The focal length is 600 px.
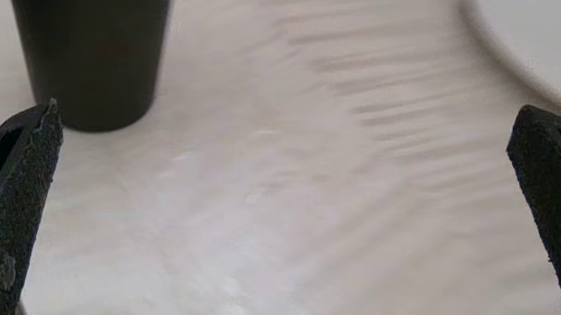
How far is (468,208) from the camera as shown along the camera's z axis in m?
0.301

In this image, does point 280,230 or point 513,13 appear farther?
point 513,13

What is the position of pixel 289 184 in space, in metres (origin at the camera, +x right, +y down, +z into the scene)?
(0.004, 0.013, 0.287)

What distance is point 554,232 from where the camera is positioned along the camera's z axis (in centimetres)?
10.9

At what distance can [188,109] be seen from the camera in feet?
1.000

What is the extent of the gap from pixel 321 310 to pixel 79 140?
13.4 cm

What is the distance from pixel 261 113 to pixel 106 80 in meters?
0.087

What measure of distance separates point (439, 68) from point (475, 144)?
0.061 metres

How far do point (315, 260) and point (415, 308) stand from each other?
0.148ft

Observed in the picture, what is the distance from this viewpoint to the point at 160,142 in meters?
0.287

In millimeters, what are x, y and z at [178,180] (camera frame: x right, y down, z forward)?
(-47, 10, 274)

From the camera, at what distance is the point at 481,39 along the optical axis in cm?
39.9

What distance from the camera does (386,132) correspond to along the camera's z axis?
1.061ft

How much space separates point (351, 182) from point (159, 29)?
11.6cm

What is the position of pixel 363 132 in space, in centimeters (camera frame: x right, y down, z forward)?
(4.2, -1.4, 32.0)

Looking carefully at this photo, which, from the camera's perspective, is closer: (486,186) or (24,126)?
(24,126)

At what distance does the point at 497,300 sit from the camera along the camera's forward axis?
26.9 cm

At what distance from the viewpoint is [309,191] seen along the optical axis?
0.940ft

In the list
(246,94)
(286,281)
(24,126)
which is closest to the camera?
(24,126)

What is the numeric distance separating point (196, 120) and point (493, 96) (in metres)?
0.177

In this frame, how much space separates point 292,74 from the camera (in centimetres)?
33.8

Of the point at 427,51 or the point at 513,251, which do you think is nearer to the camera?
the point at 513,251

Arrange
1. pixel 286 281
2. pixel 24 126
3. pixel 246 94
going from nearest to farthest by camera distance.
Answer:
pixel 24 126 → pixel 286 281 → pixel 246 94
